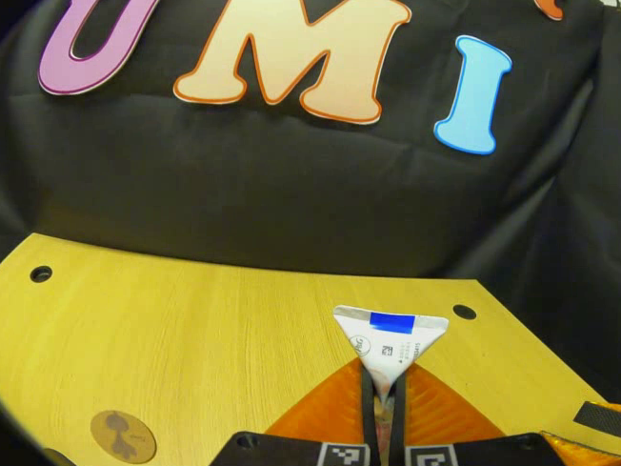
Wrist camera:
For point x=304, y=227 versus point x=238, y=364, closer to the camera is point x=238, y=364.
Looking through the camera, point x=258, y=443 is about 2.7 inches away.
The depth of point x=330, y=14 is 15.7 inches.
